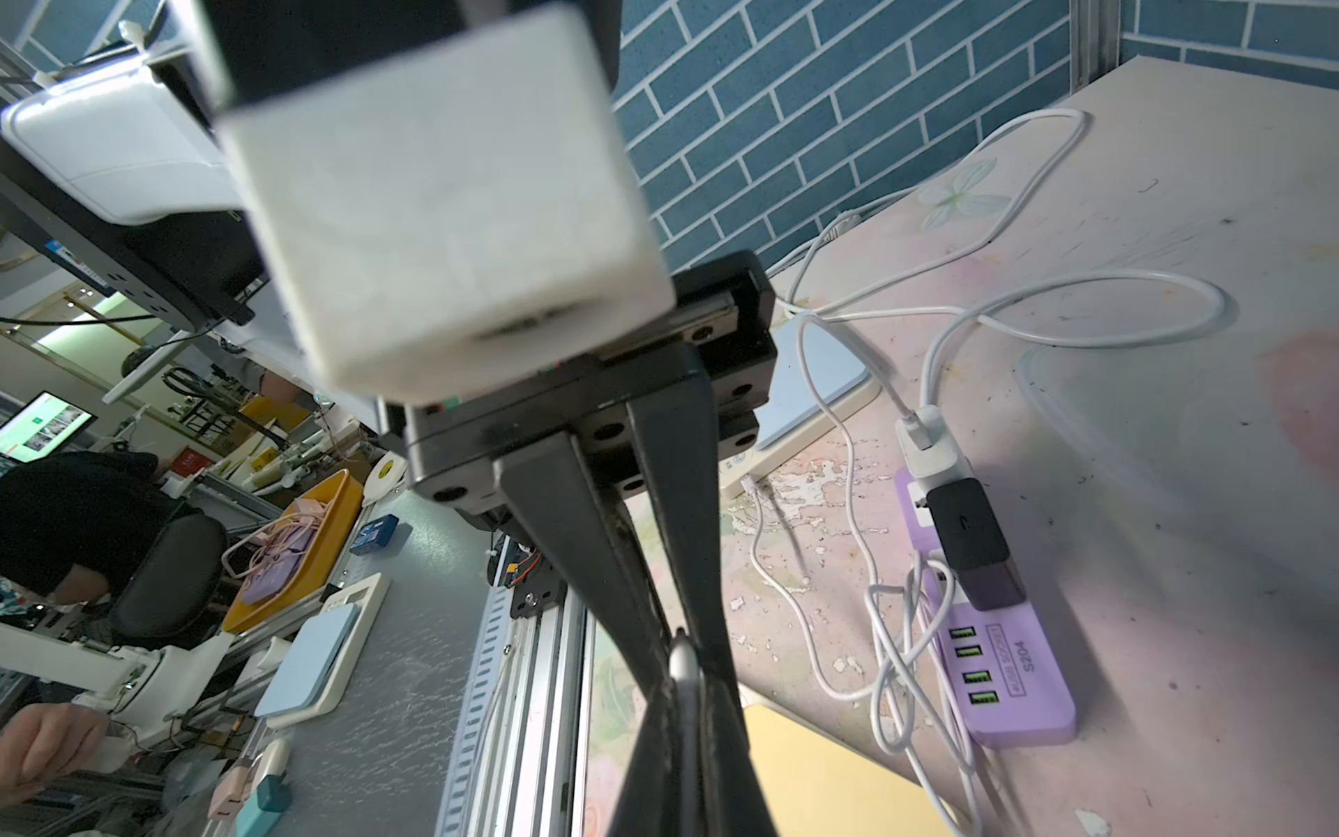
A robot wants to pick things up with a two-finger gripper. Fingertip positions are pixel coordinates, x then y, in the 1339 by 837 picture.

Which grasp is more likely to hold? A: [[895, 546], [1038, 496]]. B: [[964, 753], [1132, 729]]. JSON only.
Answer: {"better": "A", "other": "off_balance"}

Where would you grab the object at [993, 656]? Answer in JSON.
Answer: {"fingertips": [[900, 559], [1042, 513]]}

